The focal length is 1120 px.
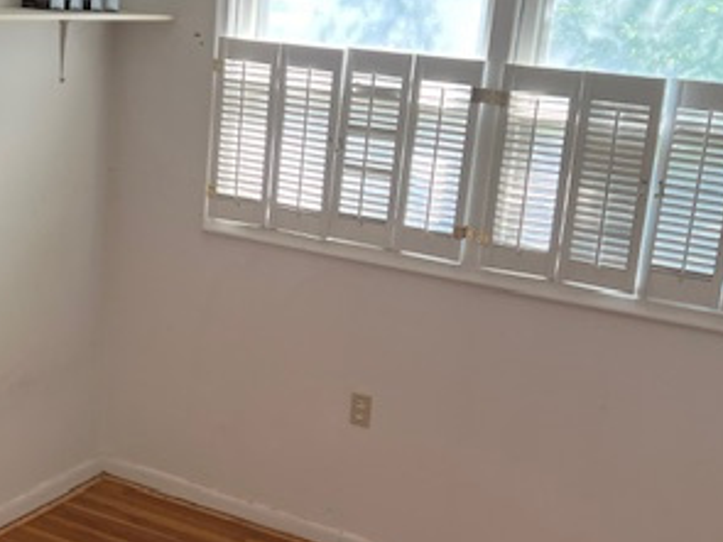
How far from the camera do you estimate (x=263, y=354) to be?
12.6ft

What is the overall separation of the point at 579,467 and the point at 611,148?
96 cm

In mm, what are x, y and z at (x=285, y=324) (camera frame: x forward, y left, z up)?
(3784, 260, -183)

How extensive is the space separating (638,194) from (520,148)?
361mm

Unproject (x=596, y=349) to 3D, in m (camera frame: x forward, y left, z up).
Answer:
(3.35, -0.68, -0.23)

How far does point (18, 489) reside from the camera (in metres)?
3.82

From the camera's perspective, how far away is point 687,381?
10.7 ft

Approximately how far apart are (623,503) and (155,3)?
86.7 inches

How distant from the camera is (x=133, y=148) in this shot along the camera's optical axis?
3.91m

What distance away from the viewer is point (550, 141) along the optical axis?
3.30 meters

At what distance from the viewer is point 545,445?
3.47m

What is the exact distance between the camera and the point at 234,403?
12.9ft

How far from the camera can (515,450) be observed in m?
3.52

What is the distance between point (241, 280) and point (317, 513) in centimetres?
85

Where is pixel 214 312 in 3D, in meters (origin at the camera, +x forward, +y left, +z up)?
(3.89, 0.52, -0.15)

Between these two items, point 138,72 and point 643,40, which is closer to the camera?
point 643,40

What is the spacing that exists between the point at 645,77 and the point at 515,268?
65 cm

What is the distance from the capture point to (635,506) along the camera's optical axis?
3.39 metres

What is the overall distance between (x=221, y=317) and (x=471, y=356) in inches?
35.7

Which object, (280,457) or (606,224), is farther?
(280,457)
